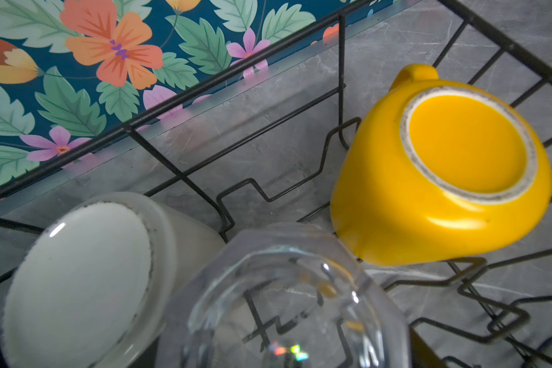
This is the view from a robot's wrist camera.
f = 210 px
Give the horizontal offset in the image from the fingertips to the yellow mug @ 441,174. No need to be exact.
right 60 mm
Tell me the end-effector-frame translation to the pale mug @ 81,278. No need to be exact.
left 93 mm, then up 8 mm, then forward 7 mm
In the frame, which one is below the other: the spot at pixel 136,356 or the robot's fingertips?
the spot at pixel 136,356
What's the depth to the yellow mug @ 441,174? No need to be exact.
about 82 mm
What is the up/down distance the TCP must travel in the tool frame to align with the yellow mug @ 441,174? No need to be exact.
up 53 mm
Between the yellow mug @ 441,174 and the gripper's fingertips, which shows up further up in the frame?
the yellow mug @ 441,174
